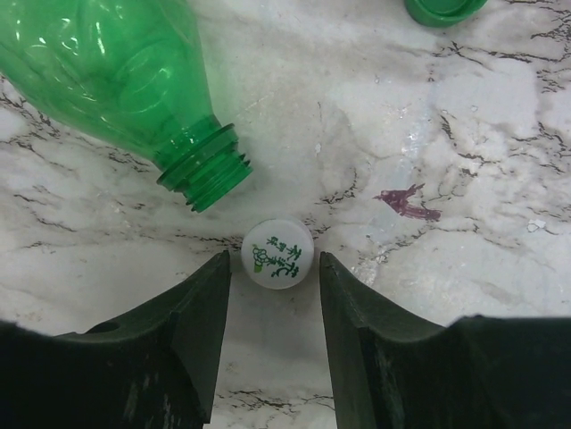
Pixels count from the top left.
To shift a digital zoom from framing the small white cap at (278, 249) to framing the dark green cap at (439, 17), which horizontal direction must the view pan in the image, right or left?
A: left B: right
B: right
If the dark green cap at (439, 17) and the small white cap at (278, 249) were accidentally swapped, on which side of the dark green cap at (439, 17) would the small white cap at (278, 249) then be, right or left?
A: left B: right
B: right
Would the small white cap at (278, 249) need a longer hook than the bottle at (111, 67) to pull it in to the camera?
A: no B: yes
B: yes
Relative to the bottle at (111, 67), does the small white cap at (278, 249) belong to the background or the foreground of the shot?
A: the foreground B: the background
B: the background
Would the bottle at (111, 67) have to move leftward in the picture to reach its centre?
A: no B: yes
A: no
